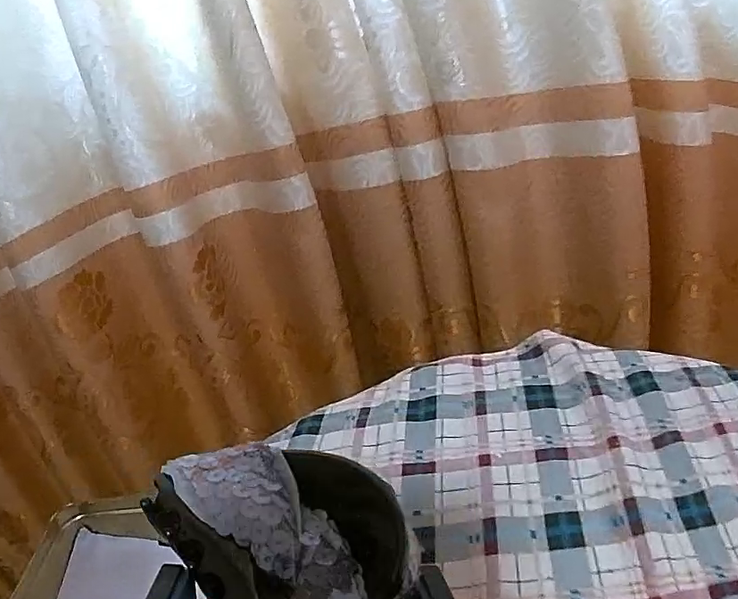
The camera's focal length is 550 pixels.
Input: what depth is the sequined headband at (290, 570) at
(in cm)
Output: 9.2 centimetres
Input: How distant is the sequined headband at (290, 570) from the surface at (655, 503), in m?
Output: 0.248 metres
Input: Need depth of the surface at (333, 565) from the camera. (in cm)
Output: 9.4 centimetres
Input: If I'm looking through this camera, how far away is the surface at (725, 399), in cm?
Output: 31.0 centimetres
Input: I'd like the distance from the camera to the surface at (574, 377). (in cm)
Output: 35.9 centimetres
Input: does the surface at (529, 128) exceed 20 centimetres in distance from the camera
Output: Yes
